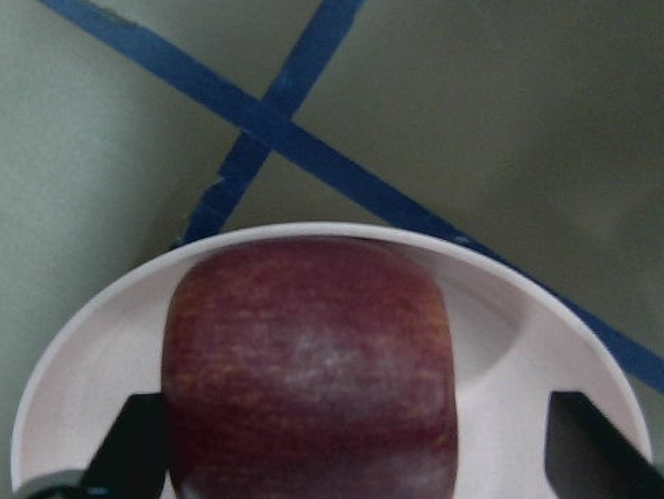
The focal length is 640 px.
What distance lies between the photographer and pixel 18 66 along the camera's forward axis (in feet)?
0.57

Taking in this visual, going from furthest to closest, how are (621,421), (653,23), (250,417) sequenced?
1. (621,421)
2. (653,23)
3. (250,417)

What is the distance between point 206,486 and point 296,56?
110mm

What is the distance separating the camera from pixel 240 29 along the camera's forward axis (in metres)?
0.17

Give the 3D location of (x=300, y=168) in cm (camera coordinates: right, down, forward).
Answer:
(-0.9, -2.3, 18.2)

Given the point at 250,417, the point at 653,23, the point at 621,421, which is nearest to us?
the point at 250,417

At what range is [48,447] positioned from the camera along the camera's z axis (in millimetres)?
202

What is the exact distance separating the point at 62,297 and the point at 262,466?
0.11 meters

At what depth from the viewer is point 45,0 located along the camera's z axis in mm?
166

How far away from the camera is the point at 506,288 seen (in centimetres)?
17.6

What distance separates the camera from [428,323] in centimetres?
14.1

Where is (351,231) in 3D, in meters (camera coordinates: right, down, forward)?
(0.005, -0.005, 0.157)

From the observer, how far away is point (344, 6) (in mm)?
166

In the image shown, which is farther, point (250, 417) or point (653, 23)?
point (653, 23)

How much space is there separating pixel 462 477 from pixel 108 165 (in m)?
0.16

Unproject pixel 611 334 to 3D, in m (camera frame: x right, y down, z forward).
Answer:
(0.087, 0.027, 0.203)

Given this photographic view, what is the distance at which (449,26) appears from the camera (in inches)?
6.59

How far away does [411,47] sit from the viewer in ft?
0.56

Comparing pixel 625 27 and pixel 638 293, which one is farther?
pixel 638 293

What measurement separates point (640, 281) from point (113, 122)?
162mm

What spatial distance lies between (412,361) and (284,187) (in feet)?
0.24

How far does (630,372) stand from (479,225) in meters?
0.07
